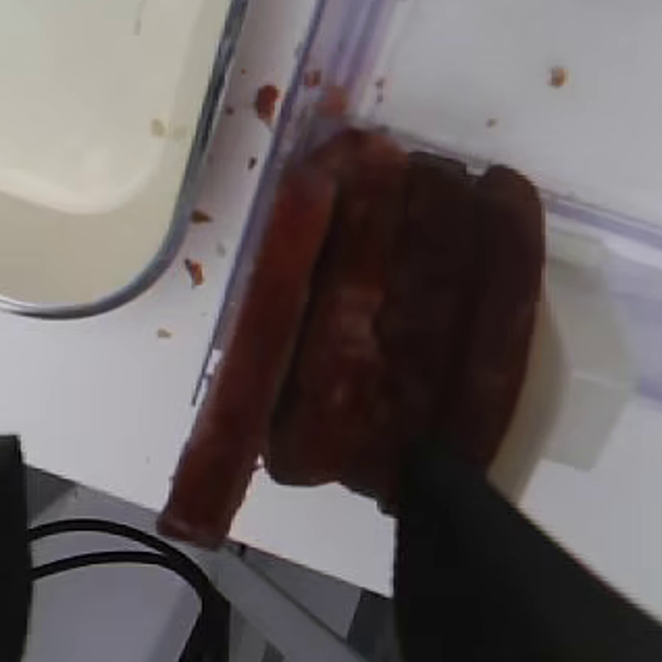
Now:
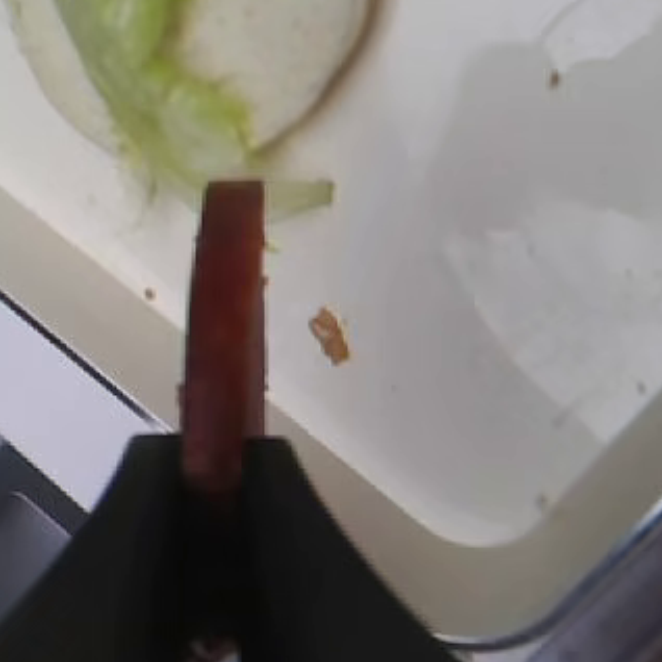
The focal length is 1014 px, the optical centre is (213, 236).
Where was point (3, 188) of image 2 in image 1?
out of view
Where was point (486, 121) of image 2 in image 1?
out of view
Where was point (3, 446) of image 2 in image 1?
out of view
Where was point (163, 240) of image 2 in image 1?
out of view
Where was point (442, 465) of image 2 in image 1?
[47, 133]
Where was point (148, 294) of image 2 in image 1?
out of view
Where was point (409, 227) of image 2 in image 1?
out of view
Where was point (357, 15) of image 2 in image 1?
out of view
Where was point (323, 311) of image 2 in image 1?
out of view
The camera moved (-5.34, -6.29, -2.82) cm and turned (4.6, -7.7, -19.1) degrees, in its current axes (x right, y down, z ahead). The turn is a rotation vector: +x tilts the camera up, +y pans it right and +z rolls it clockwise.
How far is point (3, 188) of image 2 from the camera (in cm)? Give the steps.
Match in image 1: out of view, so can't triangulate
Depth by eye: about 27.3 cm
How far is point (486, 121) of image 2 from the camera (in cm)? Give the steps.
Match in image 1: out of view, so can't triangulate
Depth by eye: about 21.1 cm
